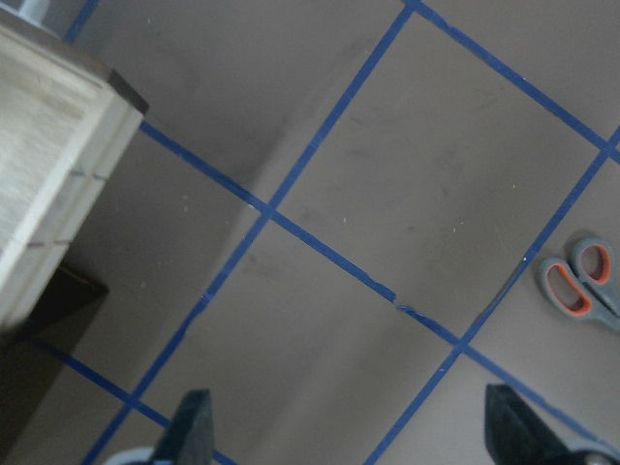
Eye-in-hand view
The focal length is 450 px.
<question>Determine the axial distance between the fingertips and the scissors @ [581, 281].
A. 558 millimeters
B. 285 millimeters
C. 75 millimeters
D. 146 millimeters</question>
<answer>B.</answer>
